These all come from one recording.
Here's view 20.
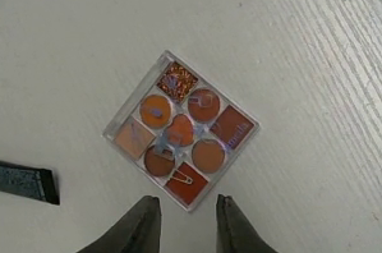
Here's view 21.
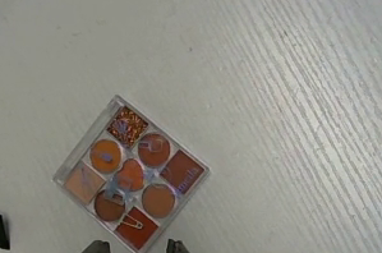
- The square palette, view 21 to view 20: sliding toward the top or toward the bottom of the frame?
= toward the top
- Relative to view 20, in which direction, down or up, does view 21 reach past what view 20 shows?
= up
